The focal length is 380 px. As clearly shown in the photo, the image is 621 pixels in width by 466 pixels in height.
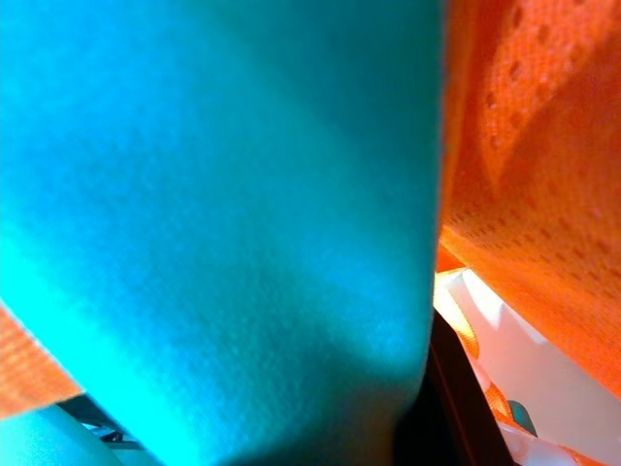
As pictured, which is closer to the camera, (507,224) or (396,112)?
(396,112)

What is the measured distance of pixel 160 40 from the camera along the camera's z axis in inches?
1.45

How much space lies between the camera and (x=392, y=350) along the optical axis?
0.197 feet

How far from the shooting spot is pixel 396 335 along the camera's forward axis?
2.36 inches

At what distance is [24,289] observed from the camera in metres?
0.042

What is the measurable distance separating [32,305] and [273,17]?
0.042m

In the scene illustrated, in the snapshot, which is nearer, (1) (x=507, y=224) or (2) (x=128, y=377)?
(2) (x=128, y=377)

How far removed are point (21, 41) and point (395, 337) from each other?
5.7cm

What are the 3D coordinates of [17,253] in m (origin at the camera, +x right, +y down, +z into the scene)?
(-0.030, 0.002, 0.040)

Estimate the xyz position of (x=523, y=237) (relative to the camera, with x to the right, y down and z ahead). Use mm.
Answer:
(44, 1, 77)

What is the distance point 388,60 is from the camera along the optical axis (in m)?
0.047

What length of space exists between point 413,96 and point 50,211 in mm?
45

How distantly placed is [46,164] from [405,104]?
4.2 centimetres

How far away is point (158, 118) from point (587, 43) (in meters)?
0.058

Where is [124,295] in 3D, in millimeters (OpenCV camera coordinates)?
(-21, 7, 45)

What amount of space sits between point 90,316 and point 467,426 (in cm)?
5.6

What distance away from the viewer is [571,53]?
0.181 feet

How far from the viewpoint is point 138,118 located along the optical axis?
0.040 meters

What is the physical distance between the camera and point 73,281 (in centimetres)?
4.3

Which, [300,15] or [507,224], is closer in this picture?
[300,15]

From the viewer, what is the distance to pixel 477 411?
0.061 meters
